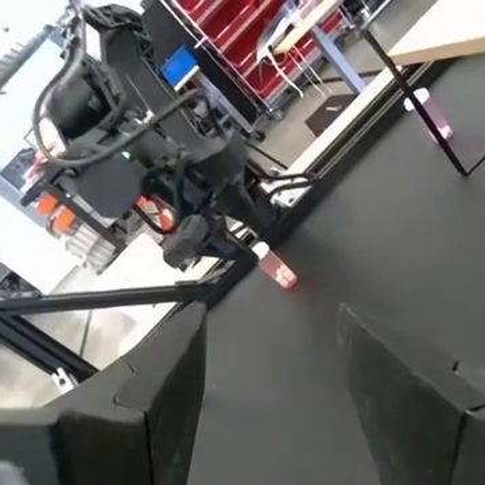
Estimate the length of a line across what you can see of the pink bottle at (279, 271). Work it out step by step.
True size ≈ 6.6 cm
Edges: (254, 246), (293, 285)
Size in the image = √((293 - 254)² + (285 - 246)²) = 55 px
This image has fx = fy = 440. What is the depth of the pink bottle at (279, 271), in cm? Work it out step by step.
Depth = focal length × true size / size in the image = 440 × 6.6 / 55 = 52.8 cm
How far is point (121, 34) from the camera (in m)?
0.612
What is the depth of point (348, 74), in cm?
270.3
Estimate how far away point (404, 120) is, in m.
0.593
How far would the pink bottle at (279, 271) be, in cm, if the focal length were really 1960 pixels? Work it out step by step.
Depth = focal length × true size / size in the image = 1960 × 6.6 / 55 = 235.2 cm
